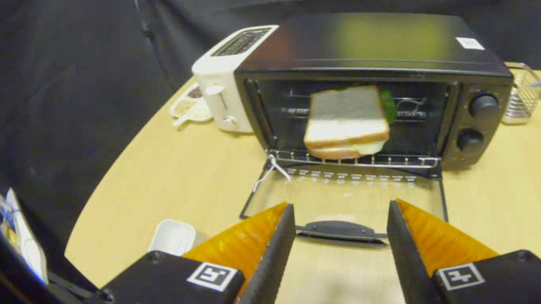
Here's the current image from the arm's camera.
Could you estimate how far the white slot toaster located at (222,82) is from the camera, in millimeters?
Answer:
The camera is 393 mm from the white slot toaster located at (222,82).
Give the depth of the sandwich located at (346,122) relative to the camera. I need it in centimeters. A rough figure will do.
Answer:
30 cm or so.
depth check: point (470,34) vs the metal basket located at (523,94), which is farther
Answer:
I'd go with the metal basket located at (523,94).
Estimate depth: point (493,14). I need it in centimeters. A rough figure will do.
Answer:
I'd say 40 cm.
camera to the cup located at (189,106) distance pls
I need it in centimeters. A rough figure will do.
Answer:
Roughly 58 cm.
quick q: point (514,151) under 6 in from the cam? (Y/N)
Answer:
N
